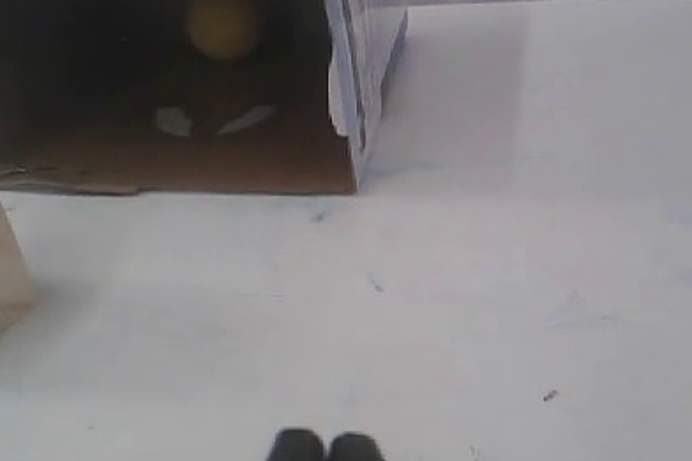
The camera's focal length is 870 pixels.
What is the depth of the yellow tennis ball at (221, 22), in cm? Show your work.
Actual size ~ 5.5 cm
Edges: (188, 22), (263, 22)
Apparent size = 263 - 188 = 75 px
Depth = focal length * actual size / apparent size = 870 * 5.5 / 75 = 63.8 cm
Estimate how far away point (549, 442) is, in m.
0.324
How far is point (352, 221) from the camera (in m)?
0.460
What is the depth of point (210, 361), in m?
0.382
